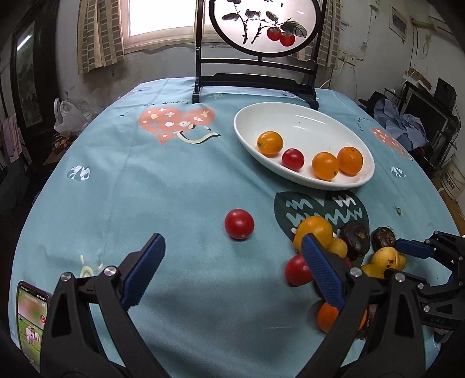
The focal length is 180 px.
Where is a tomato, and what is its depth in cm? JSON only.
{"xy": [239, 225], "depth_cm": 16.2}
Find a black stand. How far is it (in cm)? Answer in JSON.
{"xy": [304, 89], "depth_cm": 47.5}
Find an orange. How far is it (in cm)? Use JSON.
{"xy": [349, 156], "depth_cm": 22.7}
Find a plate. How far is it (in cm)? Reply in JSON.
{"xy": [307, 130], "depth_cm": 33.7}
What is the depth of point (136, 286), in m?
0.067
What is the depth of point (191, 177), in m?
0.224
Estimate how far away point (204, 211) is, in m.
0.191
